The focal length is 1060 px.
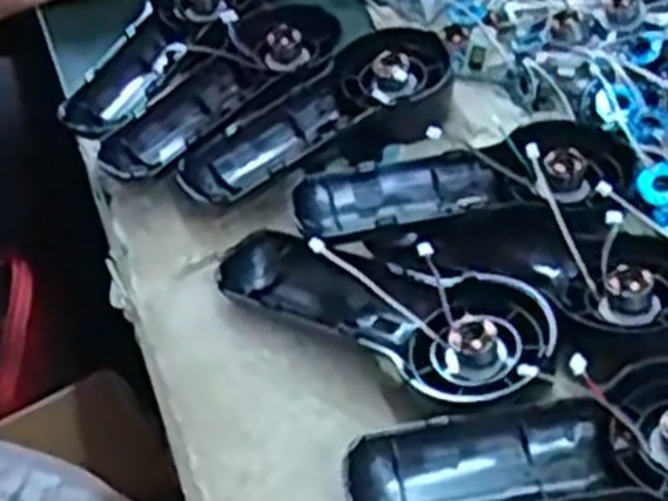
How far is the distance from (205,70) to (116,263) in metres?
0.115

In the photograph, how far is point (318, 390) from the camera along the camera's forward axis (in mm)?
433

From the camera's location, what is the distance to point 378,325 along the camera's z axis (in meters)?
0.441

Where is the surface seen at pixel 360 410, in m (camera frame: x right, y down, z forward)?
(0.011, 0.065, 0.428)

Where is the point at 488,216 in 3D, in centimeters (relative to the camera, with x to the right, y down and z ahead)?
(6.6, -1.4, 45.4)

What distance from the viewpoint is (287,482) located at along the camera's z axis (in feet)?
1.339

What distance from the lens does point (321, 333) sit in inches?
17.82

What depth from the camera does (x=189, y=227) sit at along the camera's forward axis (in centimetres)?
50.9

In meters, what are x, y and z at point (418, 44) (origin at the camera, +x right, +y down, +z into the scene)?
(0.043, -0.105, 0.542)

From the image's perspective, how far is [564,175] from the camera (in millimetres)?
463

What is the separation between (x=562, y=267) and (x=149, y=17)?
0.926 feet

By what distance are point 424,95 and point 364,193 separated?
0.230ft

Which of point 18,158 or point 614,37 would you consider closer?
point 614,37

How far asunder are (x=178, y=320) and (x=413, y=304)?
0.107m

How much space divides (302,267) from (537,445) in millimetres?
134

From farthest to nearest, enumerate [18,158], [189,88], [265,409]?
[18,158], [189,88], [265,409]

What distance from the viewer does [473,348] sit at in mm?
402

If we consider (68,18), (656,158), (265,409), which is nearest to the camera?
(265,409)

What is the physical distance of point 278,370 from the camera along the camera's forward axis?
0.443m

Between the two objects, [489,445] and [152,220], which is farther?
[152,220]

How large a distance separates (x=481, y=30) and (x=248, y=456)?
10.38 inches

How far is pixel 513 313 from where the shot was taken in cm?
42.1

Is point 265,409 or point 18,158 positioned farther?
point 18,158
